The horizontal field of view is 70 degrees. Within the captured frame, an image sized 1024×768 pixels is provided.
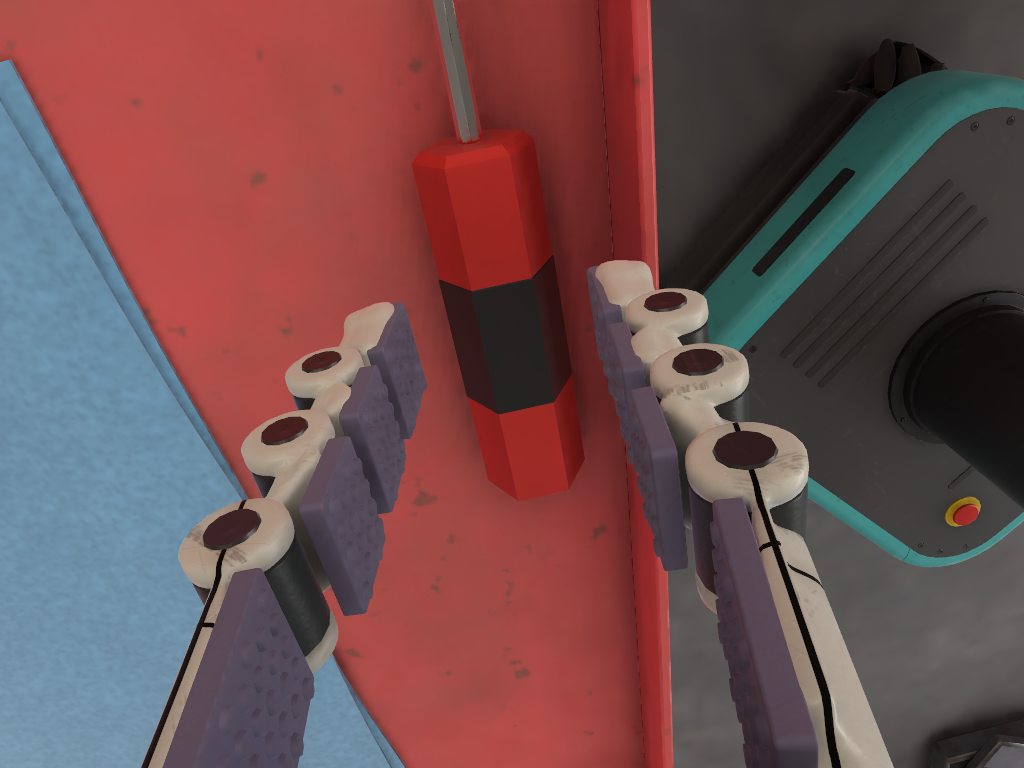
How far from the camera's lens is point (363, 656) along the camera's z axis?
0.267 meters

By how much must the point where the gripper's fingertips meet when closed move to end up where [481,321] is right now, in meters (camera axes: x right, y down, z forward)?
(-0.006, -0.012, 0.032)

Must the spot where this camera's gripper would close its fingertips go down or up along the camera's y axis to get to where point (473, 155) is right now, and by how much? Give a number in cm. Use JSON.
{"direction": "up", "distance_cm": 4.8}

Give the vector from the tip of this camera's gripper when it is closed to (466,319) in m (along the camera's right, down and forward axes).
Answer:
(-0.010, -0.013, 0.036)

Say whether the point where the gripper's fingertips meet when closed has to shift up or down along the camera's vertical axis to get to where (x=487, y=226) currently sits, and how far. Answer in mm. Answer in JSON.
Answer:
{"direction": "up", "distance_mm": 34}

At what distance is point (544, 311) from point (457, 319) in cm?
2.3

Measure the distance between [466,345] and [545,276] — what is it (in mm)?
28

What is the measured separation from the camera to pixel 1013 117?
71.1 centimetres

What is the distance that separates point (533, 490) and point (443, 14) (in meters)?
0.123

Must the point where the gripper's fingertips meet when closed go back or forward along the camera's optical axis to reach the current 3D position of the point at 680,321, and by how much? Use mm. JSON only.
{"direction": "back", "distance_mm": 22}

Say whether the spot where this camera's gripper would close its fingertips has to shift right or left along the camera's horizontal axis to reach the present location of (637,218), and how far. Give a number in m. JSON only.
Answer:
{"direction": "right", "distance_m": 0.032}

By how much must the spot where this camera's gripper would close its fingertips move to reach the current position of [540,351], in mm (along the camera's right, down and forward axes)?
(9, -5, 38)

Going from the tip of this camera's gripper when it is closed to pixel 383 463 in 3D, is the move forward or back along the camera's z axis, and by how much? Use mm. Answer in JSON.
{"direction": "back", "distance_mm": 20}

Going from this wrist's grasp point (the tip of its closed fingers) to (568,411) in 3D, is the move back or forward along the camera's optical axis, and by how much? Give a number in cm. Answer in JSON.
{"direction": "forward", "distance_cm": 5.6}

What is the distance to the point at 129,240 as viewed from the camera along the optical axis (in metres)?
0.187

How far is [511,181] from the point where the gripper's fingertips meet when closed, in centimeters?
4.6

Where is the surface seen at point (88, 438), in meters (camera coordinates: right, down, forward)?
(-0.121, 0.016, 0.209)

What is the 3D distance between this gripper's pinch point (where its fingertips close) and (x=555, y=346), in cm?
4.7

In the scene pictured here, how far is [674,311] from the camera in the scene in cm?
13.0

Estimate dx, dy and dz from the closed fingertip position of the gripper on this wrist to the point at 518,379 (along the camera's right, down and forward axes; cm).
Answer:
(0.4, 0.2, 4.1)
